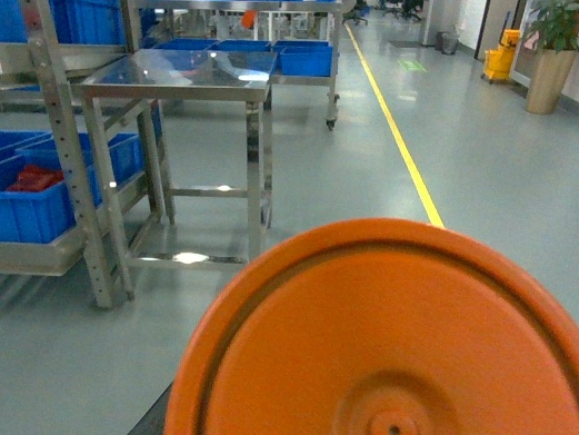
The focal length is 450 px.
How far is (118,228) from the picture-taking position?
150.0 cm

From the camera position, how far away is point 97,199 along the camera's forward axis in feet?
5.307

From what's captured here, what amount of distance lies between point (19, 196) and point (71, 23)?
0.618 meters

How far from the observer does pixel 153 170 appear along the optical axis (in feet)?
6.563

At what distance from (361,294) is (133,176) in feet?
6.936

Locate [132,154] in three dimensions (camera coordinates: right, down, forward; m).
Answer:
(-0.723, -0.291, 2.049)

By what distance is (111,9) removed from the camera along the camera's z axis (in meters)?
1.698

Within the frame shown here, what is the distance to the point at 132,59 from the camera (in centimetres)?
162.5

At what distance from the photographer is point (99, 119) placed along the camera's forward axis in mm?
1313

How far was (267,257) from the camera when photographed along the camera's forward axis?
0.277ft

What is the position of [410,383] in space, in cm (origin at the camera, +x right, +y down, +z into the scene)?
(2.4, 3.3, 8.8)

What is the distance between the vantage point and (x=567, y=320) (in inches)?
2.95

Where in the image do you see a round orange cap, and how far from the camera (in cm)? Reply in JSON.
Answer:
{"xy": [392, 371], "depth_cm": 8.8}

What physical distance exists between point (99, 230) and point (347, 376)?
1.517 meters

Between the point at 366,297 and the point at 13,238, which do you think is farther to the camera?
the point at 13,238

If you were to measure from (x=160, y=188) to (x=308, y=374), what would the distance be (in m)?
2.080

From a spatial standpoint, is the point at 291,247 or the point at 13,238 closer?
the point at 291,247
